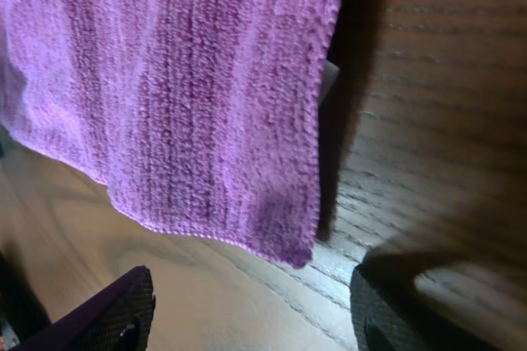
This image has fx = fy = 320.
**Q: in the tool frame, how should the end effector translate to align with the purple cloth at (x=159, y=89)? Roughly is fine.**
Left 0.03 m, up 0.05 m

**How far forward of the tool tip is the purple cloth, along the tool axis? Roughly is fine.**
0.04 m

